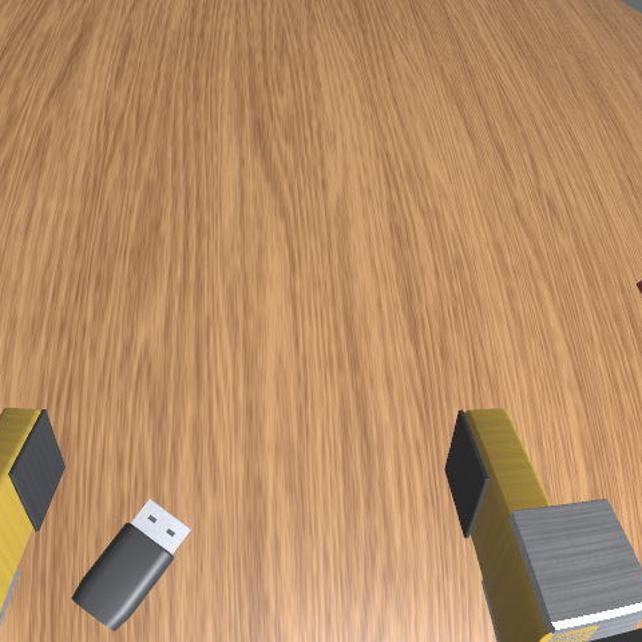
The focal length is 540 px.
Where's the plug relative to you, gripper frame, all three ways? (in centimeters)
To get to the plug: 3.1 cm left, 2.9 cm down and 1.8 cm back.
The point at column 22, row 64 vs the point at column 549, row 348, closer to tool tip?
It's the point at column 549, row 348 that's closer.
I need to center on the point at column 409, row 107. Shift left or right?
Right, that's it.
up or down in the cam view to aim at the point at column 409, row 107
Up in the wrist-cam view.
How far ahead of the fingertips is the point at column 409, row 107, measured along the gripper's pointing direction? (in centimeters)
17.7 cm ahead.
